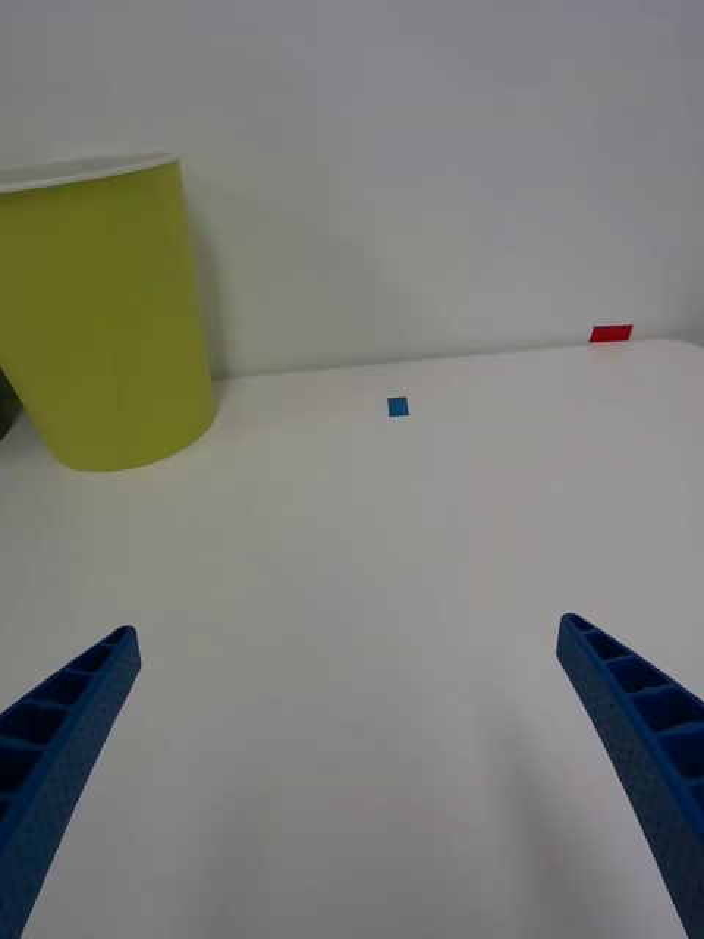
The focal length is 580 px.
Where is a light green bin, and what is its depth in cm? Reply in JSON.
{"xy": [101, 314], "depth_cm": 41.9}
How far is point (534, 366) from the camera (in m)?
0.607
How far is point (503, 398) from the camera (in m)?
0.553
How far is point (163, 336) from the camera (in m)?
0.459
